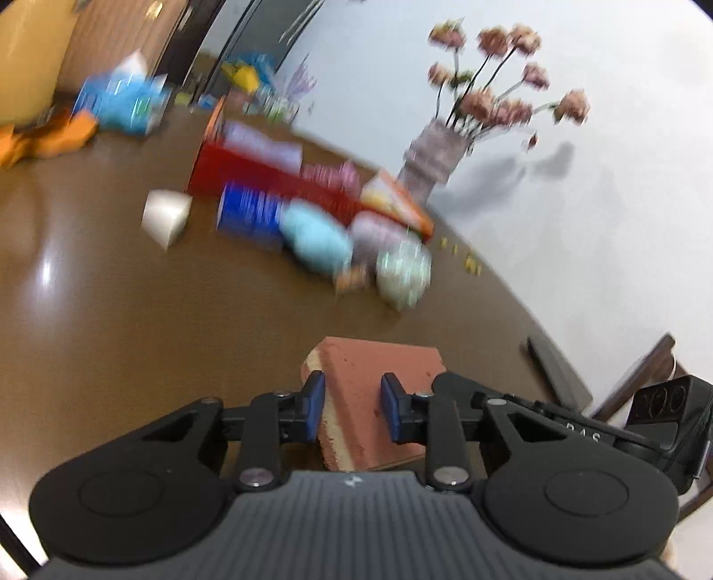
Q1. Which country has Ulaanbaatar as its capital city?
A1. Mongolia

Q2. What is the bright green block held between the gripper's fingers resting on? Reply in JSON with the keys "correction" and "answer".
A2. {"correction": "The block between the fingers is reddish-brown, not bright green.", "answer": "the brown tabletop"}

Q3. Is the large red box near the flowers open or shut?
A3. The large red box is open, with items visible inside it.

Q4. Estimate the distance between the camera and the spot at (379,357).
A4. about 17.5 cm

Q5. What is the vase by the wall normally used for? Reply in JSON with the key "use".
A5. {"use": "holding flowers"}

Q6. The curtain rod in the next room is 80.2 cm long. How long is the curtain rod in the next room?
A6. The curtain rod in the next room is 80.2 cm long.

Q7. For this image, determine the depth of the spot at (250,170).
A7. about 31.6 cm

